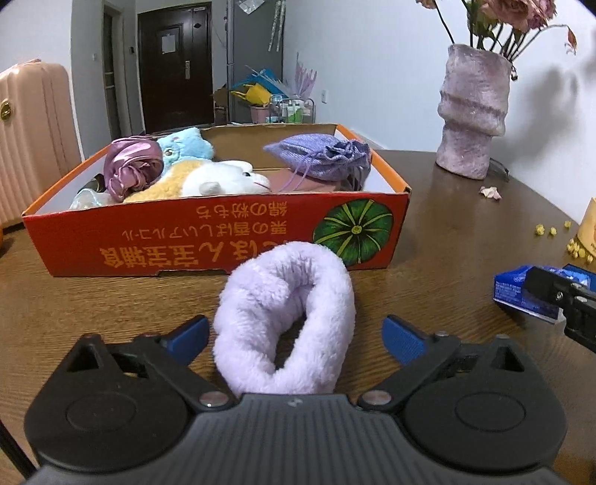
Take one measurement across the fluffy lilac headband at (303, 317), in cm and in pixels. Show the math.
Real size ≈ 6.6 cm
Endpoints: (213, 320), (355, 316)
Apparent size = √((355 − 213)² + (320 − 316)²) = 142 px
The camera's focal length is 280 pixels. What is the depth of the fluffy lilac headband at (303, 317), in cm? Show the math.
Distance from the camera = focal length × real size / apparent size = 280 × 6.6 / 142 = 13.0 cm
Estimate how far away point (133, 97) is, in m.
3.121
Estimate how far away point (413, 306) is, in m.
0.189
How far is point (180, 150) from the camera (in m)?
0.311
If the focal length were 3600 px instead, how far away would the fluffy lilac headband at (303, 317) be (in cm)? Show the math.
Distance from the camera = focal length × real size / apparent size = 3600 × 6.6 / 142 = 167.3 cm
